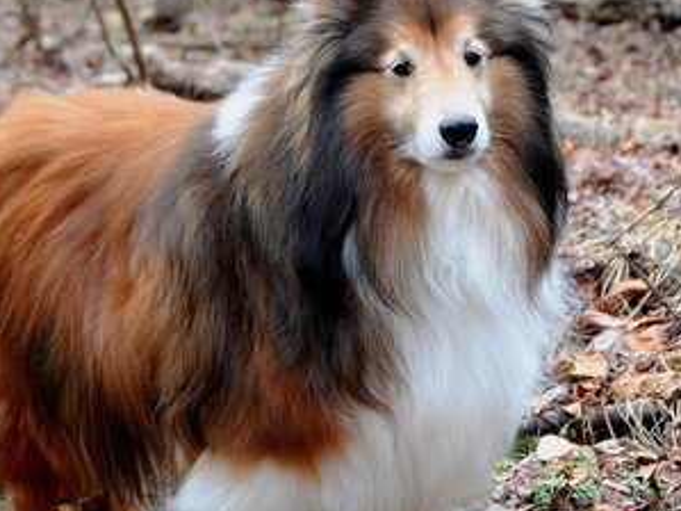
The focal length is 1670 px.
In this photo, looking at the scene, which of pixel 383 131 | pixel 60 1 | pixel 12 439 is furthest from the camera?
pixel 60 1

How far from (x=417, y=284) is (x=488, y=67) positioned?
58cm

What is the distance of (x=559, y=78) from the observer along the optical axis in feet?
38.6

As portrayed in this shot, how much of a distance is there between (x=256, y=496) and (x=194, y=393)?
316 mm

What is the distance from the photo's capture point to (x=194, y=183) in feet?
14.6

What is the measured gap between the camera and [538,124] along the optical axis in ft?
14.1

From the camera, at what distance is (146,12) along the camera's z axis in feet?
46.9

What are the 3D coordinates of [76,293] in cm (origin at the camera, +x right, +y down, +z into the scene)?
(-75, 11, 477)

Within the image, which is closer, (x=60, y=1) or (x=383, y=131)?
(x=383, y=131)

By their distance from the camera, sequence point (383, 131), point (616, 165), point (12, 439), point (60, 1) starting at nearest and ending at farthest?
point (383, 131) → point (12, 439) → point (616, 165) → point (60, 1)

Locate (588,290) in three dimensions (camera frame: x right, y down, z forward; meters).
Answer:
(0.99, 0.14, 6.62)

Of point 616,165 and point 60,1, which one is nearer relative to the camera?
point 616,165

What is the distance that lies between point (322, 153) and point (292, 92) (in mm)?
216

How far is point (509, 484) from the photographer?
17.7 ft

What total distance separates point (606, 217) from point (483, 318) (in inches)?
123

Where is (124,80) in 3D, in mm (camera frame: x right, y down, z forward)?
(-1509, -1217, 11714)

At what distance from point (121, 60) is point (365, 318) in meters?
7.73

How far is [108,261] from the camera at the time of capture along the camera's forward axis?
4.71 metres

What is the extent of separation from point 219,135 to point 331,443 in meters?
0.87

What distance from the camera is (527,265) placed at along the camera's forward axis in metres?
4.33

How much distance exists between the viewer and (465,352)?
428 centimetres

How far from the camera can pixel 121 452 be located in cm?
484
